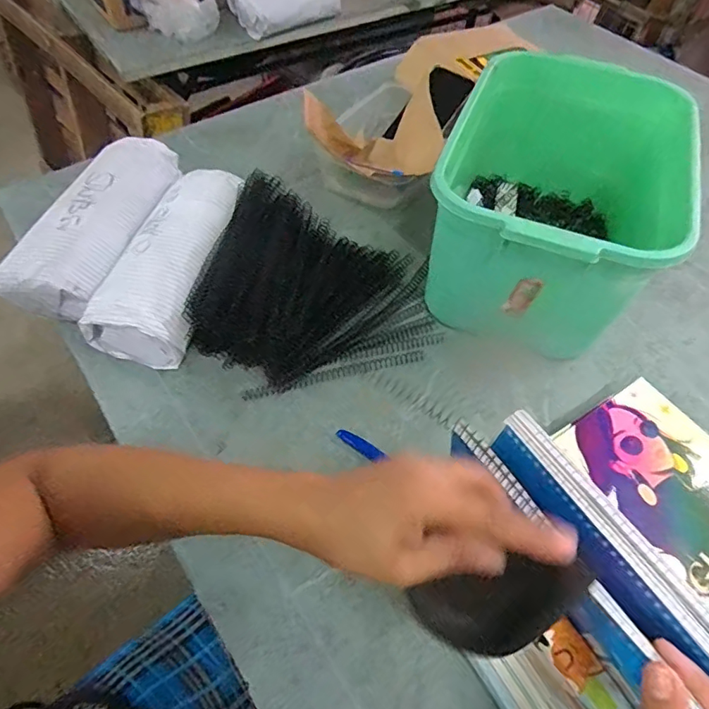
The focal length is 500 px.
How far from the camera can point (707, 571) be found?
1.327ft

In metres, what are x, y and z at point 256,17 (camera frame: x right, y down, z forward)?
(-0.260, -0.891, 1.310)

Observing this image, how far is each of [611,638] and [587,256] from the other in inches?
11.29

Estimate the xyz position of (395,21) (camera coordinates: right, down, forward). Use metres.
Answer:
(0.130, -1.068, 1.590)

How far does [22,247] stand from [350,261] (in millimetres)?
383

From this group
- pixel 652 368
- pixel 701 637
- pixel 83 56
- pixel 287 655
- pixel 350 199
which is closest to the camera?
pixel 701 637

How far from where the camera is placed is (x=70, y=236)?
581mm

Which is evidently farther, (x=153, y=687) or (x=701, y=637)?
(x=153, y=687)

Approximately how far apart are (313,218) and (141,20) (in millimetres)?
1140

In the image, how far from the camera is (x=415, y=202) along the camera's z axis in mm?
726

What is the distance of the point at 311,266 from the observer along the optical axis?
601 mm

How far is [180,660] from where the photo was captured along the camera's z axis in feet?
1.70

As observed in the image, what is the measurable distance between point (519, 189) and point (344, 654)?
2.115 feet

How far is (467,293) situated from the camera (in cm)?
56.8

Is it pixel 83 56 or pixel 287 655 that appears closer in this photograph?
pixel 287 655

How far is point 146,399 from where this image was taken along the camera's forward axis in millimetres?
557

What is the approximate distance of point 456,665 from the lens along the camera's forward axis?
0.40 meters

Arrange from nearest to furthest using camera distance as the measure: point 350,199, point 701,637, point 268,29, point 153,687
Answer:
1. point 701,637
2. point 153,687
3. point 350,199
4. point 268,29

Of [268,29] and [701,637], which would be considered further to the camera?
[268,29]

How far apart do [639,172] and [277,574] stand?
2.230 ft

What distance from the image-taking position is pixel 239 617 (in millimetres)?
420

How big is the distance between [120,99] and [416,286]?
1.58 m

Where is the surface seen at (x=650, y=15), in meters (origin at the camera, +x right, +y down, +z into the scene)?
(1.158, -1.327, 1.943)
